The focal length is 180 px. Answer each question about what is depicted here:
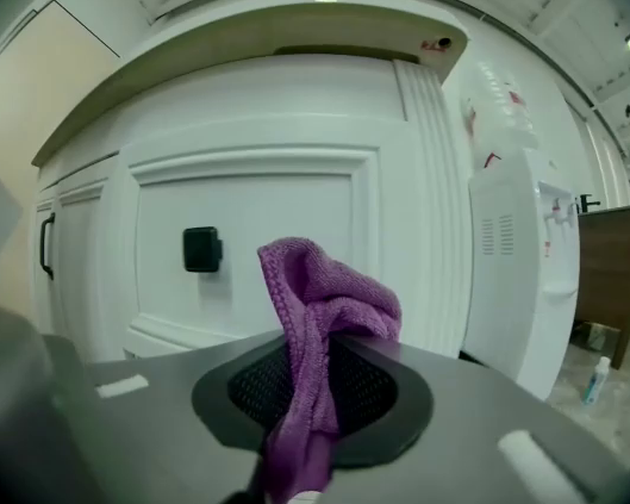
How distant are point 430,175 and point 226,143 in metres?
0.76

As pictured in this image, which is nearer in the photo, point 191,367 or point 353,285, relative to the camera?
point 191,367

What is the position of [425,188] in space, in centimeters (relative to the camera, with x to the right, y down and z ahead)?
(40.1, -22.6, 56.4)

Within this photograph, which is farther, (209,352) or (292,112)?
(292,112)

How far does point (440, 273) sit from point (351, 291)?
62.4 cm

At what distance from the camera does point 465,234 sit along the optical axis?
552 millimetres

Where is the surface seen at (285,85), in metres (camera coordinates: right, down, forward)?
(-0.127, -0.680, 0.564)

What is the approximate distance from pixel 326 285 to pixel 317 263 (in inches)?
0.51

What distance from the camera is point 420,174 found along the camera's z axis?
1.854 feet

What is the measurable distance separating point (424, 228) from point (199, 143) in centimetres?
90.6

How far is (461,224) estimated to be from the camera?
1.814 ft

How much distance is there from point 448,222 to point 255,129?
780mm

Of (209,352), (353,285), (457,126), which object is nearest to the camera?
(209,352)

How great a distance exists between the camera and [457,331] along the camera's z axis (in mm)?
548

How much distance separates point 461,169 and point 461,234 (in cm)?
26.3

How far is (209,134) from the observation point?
1.855ft

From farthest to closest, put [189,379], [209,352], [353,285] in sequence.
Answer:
[353,285] → [209,352] → [189,379]

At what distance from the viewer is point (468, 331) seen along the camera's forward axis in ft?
1.72

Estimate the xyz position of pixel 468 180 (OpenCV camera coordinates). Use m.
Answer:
(0.607, -0.276, 0.545)

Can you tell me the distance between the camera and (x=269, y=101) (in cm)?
56.3

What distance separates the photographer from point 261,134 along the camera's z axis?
1.798 feet

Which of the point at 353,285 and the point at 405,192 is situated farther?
the point at 405,192

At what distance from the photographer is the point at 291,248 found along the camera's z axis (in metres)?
0.10
